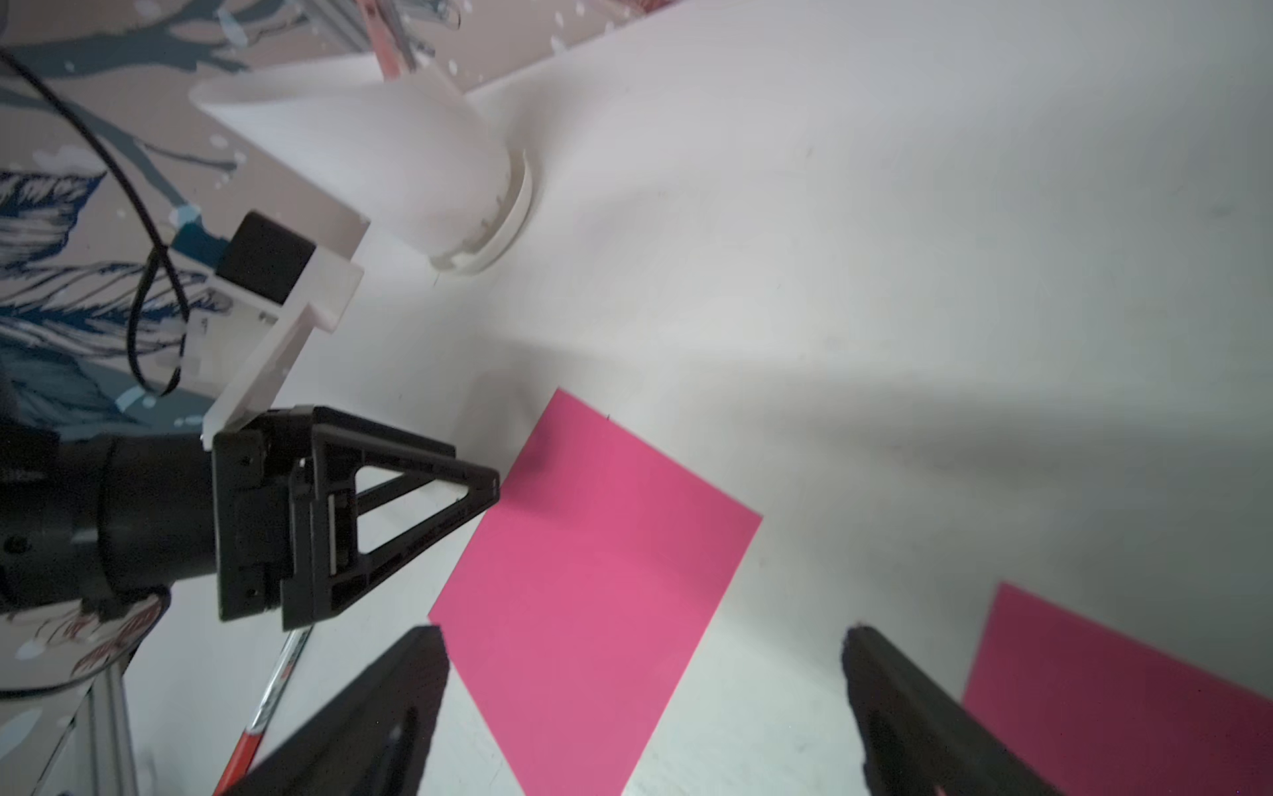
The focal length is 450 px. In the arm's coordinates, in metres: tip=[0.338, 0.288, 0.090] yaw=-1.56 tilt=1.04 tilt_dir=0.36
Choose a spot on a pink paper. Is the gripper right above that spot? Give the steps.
Pink paper: pixel (572, 611)
Spot straight below the gripper: (763, 648)
Gap right in the picture ≈ -0.090 m
Gap up in the picture ≈ 0.013 m
Picture right, in the arm's axes = (cos(yaw), sin(yaw)) = (cos(-1.56), sin(-1.56)) = (0.011, -1.000)
Picture up, in the arm's axes = (-sin(yaw), cos(yaw)) = (1.000, 0.011)
Move = gap right × picture right + gap up × picture up = -0.090 × (0.011, -1.000) + 0.013 × (1.000, 0.011) = (0.012, 0.090) m
Goal = tip + move = (0.338, 0.288) + (0.012, 0.090) = (0.350, 0.378) m
Length of the move = √(0.012² + 0.090²) = 0.091 m
Lined up (within 0.02 m)? 0.091 ≥ 0.02, so no
